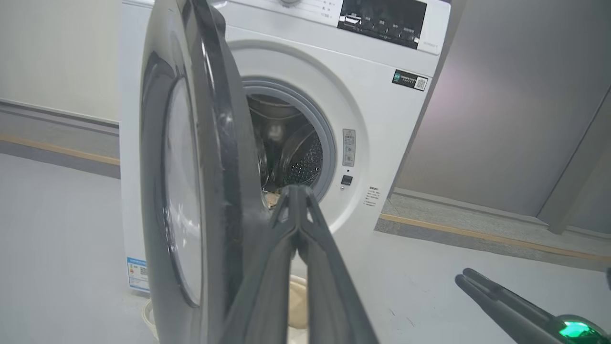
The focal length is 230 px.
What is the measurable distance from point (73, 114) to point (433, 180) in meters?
2.40

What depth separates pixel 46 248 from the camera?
2.426 ft

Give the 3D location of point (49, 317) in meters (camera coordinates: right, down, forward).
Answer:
(-0.645, 0.382, 0.545)

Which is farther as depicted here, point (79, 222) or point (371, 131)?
point (79, 222)

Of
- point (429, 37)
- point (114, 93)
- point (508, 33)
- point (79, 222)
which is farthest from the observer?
point (114, 93)

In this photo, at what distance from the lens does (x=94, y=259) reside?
29.30 inches

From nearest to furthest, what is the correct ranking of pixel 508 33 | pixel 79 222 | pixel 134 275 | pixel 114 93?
pixel 134 275 → pixel 79 222 → pixel 508 33 → pixel 114 93

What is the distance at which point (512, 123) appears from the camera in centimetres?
135.5

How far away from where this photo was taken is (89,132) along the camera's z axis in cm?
146.4

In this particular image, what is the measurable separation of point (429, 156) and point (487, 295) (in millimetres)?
1381

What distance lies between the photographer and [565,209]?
4.665ft

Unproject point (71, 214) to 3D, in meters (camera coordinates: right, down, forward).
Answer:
(-0.953, 0.199, 0.917)

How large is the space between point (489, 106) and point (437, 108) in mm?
307

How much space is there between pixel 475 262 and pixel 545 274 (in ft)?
1.34

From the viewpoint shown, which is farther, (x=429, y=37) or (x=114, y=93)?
(x=114, y=93)

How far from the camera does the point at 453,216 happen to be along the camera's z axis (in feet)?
4.50

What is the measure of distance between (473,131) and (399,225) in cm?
72.8

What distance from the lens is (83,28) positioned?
4.320ft

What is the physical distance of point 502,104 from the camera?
131.7 centimetres

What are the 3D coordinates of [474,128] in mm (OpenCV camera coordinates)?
(1009, -225, 1372)

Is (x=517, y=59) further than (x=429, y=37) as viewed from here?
Yes

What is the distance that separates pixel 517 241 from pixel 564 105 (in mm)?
869

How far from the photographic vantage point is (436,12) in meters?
0.42
